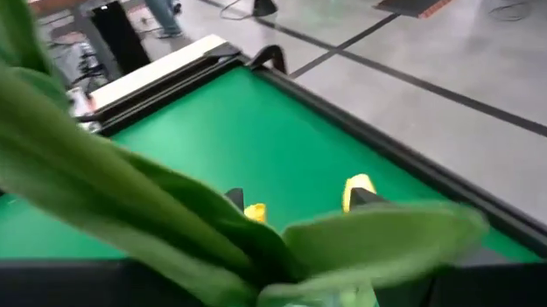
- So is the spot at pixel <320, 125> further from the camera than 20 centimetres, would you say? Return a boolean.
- true
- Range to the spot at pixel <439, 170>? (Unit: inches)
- From the lens, the spot at pixel <439, 170> is about 12 inches away.
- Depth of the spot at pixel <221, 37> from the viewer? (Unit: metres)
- Relative to the camera, the spot at pixel <221, 37> sits at a depth of 2.54 metres.
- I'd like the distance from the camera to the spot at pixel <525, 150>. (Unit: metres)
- The spot at pixel <525, 150> has a depth from the camera of 1.28 metres.
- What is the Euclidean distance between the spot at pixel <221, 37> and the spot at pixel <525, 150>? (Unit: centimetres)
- A straight line from the spot at pixel <221, 37> to the spot at pixel <525, 150> would be 229 centimetres long.
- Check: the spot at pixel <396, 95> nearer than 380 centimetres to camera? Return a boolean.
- true
